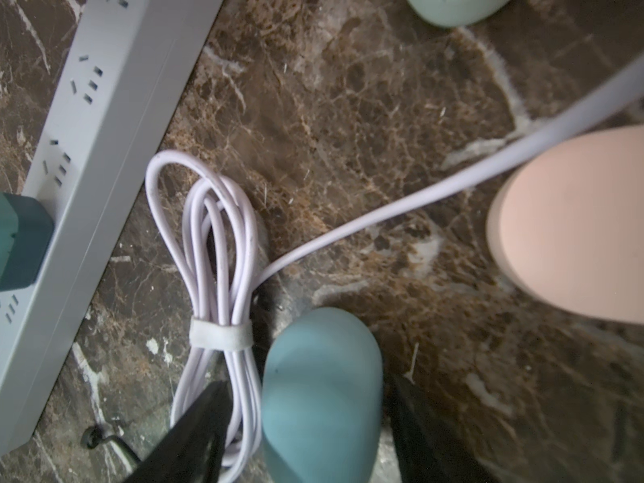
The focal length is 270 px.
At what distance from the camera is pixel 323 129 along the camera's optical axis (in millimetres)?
113

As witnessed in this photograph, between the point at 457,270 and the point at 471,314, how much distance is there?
1.5 centimetres

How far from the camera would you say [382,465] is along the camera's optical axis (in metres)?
0.104

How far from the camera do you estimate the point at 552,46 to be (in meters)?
0.087

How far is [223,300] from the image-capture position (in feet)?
0.348

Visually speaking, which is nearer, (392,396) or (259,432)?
(392,396)

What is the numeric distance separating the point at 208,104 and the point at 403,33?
0.094 m

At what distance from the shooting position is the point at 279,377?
8.7 cm

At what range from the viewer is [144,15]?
0.109 m

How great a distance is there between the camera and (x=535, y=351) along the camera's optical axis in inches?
3.47

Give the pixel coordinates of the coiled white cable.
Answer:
[216, 260]

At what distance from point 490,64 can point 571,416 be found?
0.348 ft

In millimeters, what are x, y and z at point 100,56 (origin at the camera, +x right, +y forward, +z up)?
(-101, 117, 78)

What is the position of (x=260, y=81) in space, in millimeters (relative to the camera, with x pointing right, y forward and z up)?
(-29, 124, 69)

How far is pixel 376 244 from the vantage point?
10.5 centimetres

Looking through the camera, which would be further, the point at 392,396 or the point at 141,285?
the point at 141,285

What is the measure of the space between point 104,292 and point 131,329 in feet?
0.104
